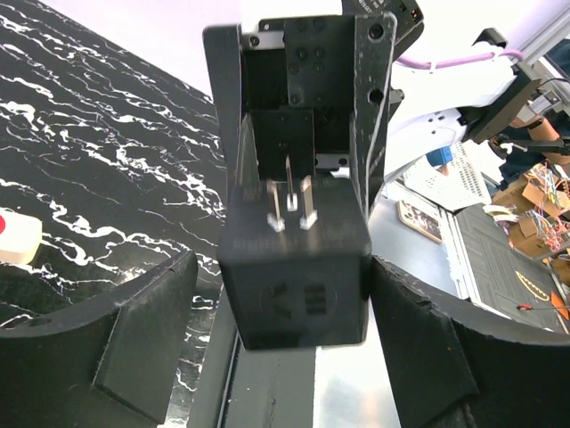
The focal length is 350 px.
If the white power strip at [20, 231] started tipping sideways toward the plug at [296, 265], which side of the white power strip, right or left as the camera sees it, would need a brace?
Right
To drag a cursor across this photo from the white power strip to the plug, which way would you move the mouse, left or right?
Right
